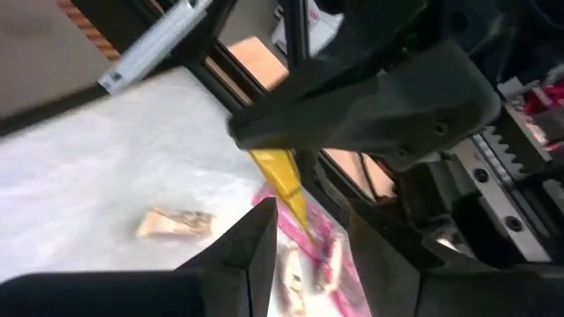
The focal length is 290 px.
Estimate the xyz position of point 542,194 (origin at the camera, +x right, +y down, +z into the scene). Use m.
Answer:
(0.095, 0.012, 0.103)

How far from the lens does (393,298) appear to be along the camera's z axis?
68 mm

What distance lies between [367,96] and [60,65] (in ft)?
4.865

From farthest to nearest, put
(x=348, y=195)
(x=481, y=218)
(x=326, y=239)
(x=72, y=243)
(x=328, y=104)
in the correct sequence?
(x=348, y=195) > (x=326, y=239) > (x=72, y=243) > (x=481, y=218) > (x=328, y=104)

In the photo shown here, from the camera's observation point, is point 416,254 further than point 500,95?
No

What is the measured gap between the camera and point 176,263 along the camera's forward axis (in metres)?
0.263

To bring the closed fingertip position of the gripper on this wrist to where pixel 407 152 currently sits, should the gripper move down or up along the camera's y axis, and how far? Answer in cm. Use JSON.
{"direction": "up", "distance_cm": 2.2}

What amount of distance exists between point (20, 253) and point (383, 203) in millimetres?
390

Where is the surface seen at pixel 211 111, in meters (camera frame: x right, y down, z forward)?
(-0.093, -0.064, 0.373)

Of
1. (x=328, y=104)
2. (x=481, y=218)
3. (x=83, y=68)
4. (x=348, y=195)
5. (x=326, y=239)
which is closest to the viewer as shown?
(x=328, y=104)

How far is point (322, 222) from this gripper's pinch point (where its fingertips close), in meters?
0.298

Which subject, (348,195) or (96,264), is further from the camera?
(348,195)

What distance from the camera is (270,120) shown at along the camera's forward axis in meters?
0.098

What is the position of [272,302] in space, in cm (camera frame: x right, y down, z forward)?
(-1.1, 14.8, 29.7)

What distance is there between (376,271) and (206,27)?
343 mm

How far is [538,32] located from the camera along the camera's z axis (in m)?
0.103

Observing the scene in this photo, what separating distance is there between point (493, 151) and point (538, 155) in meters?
0.013

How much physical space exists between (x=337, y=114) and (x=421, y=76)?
0.100 ft

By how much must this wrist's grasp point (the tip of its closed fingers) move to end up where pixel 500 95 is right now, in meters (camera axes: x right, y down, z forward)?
(0.075, -0.044, 0.002)

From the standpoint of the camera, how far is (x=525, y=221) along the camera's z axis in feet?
0.342

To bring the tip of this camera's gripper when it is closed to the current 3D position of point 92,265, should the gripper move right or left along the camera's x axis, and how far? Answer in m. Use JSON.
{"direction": "left", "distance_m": 0.162}

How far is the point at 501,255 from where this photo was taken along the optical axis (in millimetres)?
122

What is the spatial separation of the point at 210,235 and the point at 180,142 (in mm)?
111

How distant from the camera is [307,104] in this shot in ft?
0.326

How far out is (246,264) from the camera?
0.060 m

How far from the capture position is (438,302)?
52 mm
